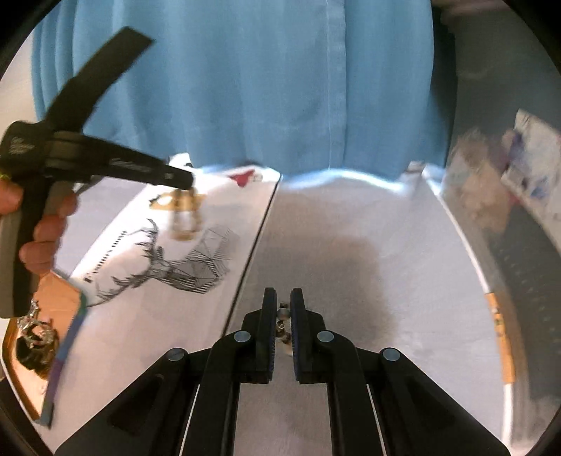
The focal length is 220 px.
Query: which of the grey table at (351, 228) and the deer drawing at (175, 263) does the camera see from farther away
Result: The grey table
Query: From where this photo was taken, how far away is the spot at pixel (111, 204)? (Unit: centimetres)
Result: Approx. 39.3 cm
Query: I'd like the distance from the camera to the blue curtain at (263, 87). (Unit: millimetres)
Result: Approx. 298 mm
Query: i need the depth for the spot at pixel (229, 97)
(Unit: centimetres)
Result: Approx. 33.0 cm
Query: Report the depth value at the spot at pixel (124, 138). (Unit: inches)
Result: Approx. 18.2 in
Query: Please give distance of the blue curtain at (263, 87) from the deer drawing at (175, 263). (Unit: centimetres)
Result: Approx. 30.9 cm
